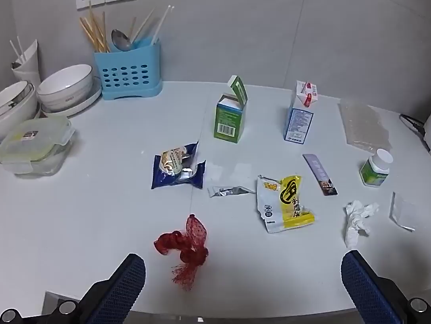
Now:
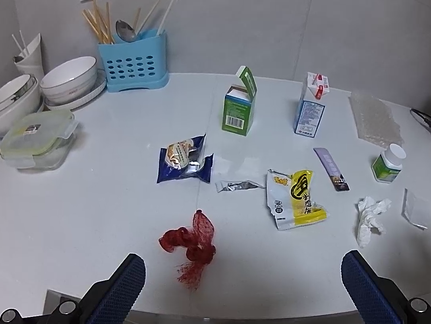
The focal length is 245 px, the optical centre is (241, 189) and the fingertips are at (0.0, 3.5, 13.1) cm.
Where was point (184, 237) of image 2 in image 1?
[178, 240]
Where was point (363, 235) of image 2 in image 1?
[350, 237]
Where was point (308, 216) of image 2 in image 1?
[297, 219]
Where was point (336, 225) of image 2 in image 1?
[324, 228]
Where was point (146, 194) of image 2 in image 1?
[141, 200]
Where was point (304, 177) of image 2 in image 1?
[293, 182]
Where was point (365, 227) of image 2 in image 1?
[352, 229]
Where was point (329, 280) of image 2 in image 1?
[320, 281]
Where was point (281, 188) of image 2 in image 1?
[271, 193]
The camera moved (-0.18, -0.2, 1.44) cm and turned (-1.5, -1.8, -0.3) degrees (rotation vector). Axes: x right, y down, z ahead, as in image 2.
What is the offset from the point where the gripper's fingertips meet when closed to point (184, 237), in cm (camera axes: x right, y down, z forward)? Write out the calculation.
In image 1: (178, 240)
Lens distortion: small
With the camera's turn undone = (178, 240) rotated by (1.5, 1.8, 0.3) degrees = (186, 233)
Parallax in y = 233 - 237 = -4 px, too small to triangulate
Estimated depth ≈ 28.1 cm
Right of the camera ≈ -6.7 cm
Down from the camera ≈ 5.6 cm
Offset = (right, down, depth) - fingertips = (-6.7, 5.6, 28.1) - (0.0, 3.5, 13.1) = (-6.7, 2.1, 15.0) cm
Would the fingertips close on that exact spot? no
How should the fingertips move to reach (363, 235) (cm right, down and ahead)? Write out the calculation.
In image 1: (350, 237)
Lens distortion: too large to triangulate
Estimated depth ≈ 31.4 cm
Right of the camera ≈ 17.3 cm
Down from the camera ≈ 6.5 cm
Offset = (right, down, depth) - fingertips = (17.3, 6.5, 31.4) - (0.0, 3.5, 13.1) = (17.3, 3.0, 18.3) cm
Would the fingertips close on that exact spot? no
